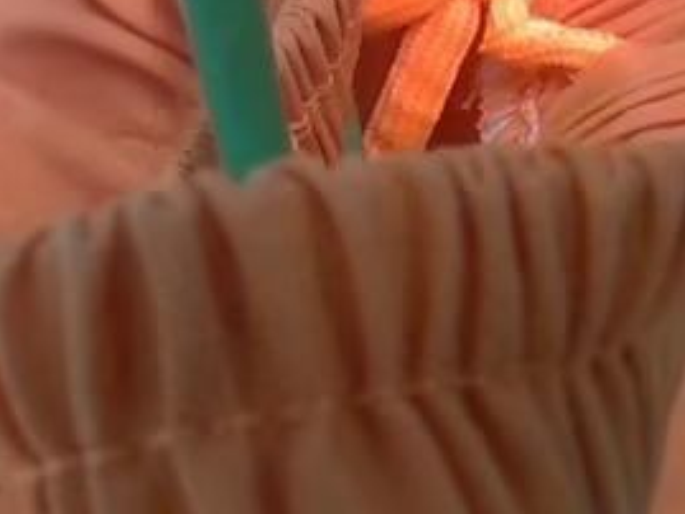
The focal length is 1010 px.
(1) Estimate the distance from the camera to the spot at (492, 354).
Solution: roughly 59 millimetres
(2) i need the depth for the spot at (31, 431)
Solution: roughly 58 millimetres
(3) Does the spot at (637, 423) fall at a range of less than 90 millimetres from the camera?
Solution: yes
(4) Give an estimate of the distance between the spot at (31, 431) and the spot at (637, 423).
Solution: roughly 37 millimetres
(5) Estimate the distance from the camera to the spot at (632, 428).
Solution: roughly 61 millimetres
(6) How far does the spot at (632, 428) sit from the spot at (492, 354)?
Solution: roughly 10 millimetres
